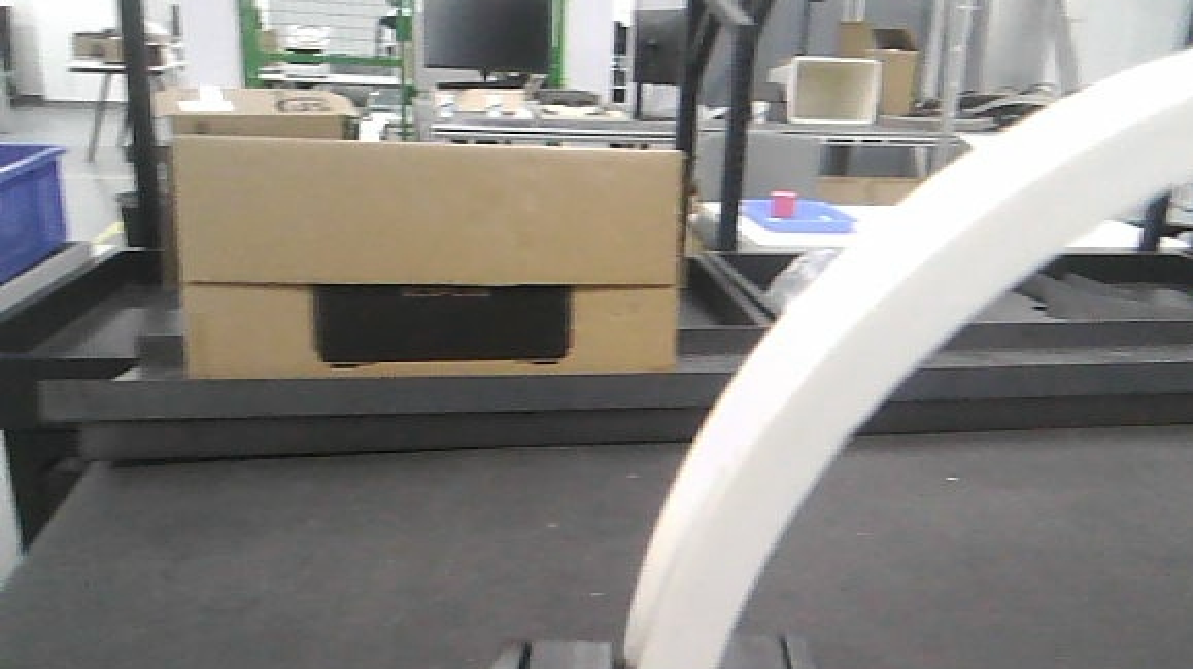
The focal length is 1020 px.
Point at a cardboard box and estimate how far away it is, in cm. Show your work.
Pixel: (291, 223)
Edge pixels: (180, 257), (676, 257)
Size in pixels = 676 - 180 = 496 px
Physical size ≈ 44.6 cm
Distance = focal length × physical size / size in pixels = 1020 × 44.6 / 496 = 91.7 cm
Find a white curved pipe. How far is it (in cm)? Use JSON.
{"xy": [1169, 120], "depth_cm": 8.0}
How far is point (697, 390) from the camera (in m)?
1.015
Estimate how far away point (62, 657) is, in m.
0.674
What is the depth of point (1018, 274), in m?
0.083
